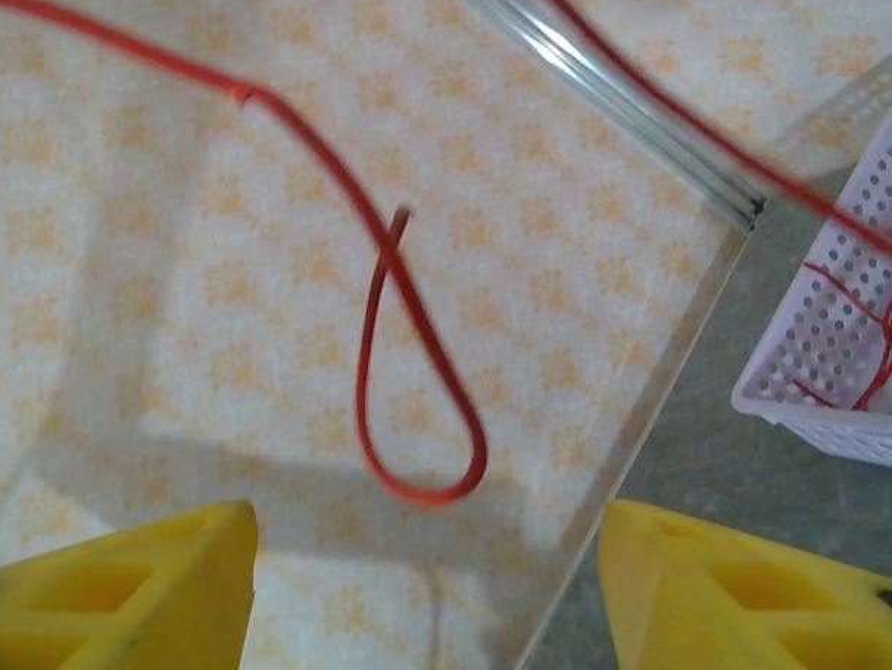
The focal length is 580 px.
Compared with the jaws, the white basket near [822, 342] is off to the right.
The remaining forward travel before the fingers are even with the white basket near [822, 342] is 11.8 in.
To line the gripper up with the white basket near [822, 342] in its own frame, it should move 11.5 in to the right and 5.2 in down.
